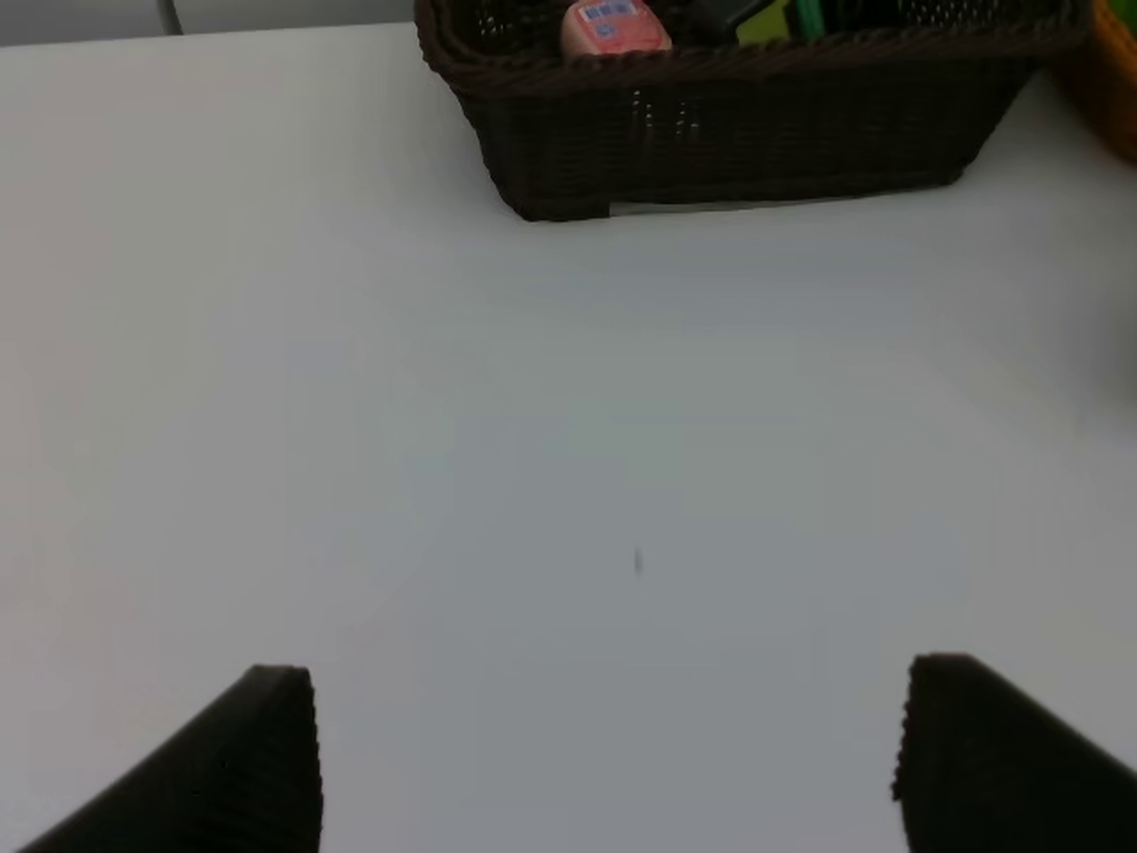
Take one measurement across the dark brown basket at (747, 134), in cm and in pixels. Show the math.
True span ≈ 25.5 cm
Edge pixels: (462, 111), (1006, 111)
Apparent span = 1006 − 462 = 544 px
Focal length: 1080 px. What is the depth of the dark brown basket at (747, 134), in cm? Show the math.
Depth = focal length × true span / apparent span = 1080 × 25.5 / 544 = 50.6 cm
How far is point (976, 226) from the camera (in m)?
0.543
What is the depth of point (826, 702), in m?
0.397
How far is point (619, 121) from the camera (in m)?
0.493
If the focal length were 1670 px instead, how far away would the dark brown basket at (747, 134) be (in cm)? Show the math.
Depth = focal length × true span / apparent span = 1670 × 25.5 / 544 = 78.3 cm
